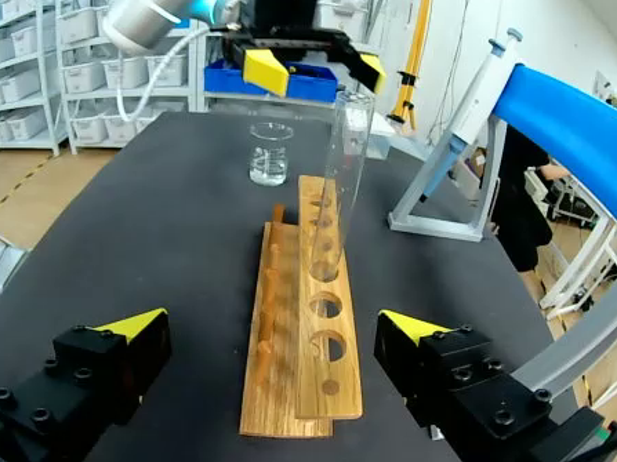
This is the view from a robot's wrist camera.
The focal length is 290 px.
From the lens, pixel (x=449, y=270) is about 14.0 inches away.
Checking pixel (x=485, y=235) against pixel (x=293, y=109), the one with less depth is pixel (x=485, y=235).
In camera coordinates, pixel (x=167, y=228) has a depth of 13.1 inches.
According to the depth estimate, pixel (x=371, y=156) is 23.1 inches from the camera.
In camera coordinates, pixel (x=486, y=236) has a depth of 17.0 inches.
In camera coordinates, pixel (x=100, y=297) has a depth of 9.3 inches.
